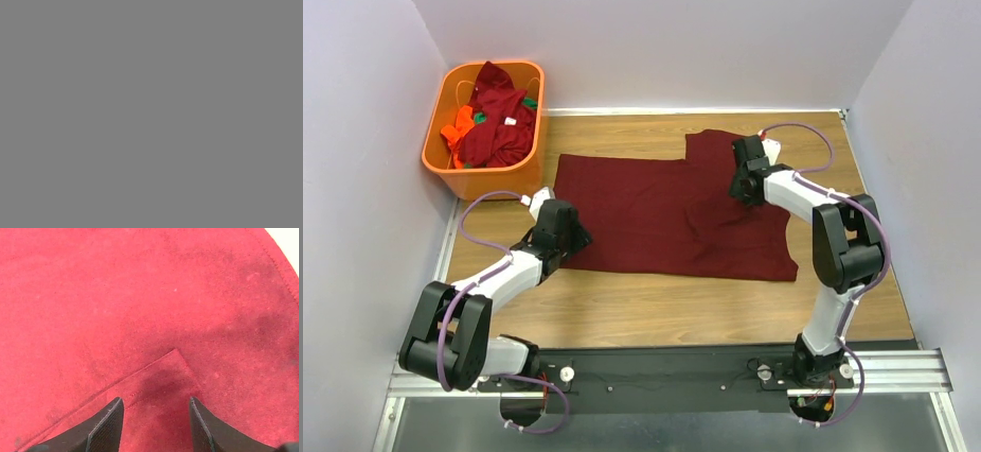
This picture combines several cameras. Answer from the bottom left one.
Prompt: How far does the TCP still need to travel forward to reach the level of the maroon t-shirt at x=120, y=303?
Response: around 0.064 m

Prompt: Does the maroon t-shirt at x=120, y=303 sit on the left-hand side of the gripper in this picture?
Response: yes

